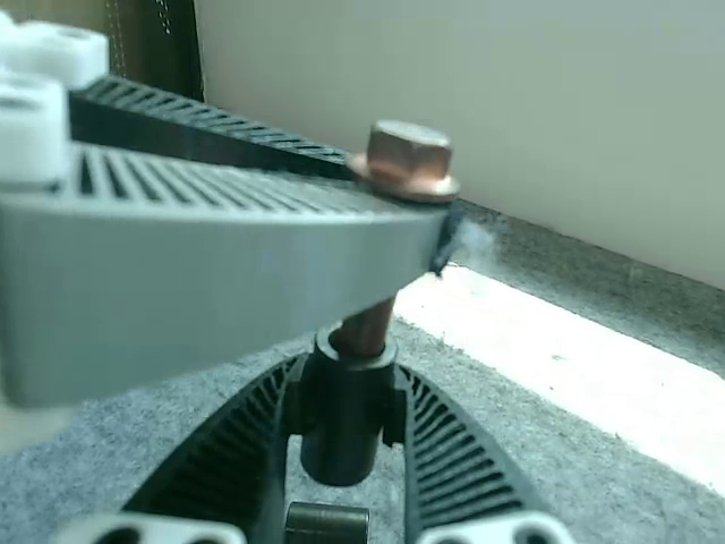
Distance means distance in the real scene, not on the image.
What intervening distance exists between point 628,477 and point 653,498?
0.045ft

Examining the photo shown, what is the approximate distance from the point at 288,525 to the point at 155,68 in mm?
657

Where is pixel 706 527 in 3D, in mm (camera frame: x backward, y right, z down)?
(-236, 154, 118)

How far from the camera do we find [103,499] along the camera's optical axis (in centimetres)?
22.9

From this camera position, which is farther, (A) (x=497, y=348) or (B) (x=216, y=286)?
(A) (x=497, y=348)

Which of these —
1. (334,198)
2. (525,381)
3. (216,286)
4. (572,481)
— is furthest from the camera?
(525,381)

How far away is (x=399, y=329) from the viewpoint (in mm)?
344

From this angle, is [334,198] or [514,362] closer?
[334,198]

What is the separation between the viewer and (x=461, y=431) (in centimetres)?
9.8

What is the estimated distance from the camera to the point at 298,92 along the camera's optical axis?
627 millimetres

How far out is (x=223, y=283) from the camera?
0.061 m

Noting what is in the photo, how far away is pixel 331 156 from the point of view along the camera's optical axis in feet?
0.355

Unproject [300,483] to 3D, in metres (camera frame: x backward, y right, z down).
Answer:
(-0.242, -0.035, 0.100)

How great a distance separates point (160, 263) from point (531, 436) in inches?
10.23

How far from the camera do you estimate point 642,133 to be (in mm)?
410

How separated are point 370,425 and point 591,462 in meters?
0.191

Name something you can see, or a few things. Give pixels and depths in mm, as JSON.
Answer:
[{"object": "black sleeve", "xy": [340, 438], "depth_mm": 121}]

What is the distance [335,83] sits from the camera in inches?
23.02
